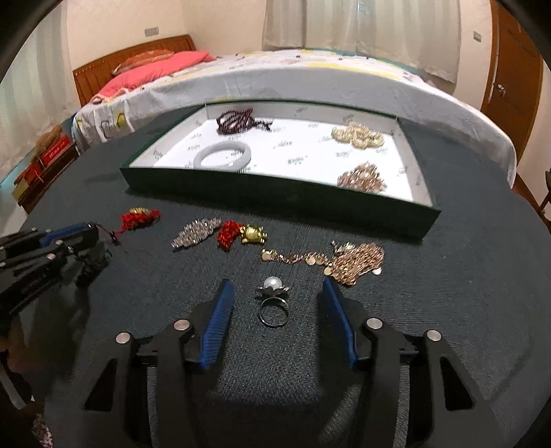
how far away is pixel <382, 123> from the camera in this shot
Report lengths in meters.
Looks like 0.262 meters.

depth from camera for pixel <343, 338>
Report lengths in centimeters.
I'd say 7.5 centimeters.

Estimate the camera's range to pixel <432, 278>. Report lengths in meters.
0.127 meters from the camera.

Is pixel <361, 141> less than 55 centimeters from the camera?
Yes

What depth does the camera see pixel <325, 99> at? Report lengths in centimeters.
It's roughly 40.8 centimeters from the lens.

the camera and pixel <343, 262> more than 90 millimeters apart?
Yes

